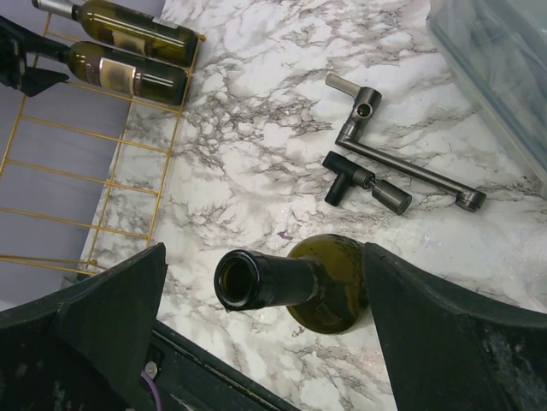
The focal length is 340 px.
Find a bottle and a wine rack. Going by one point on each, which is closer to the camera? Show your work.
Bottle: pixel (318, 282), depth: about 20.5 cm
Wine rack: pixel (86, 265), depth: about 75.3 cm
Depths: 20.5 < 75.3
Closer to the camera: bottle
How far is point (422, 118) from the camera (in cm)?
42.2
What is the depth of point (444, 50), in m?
0.312
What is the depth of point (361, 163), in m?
0.451
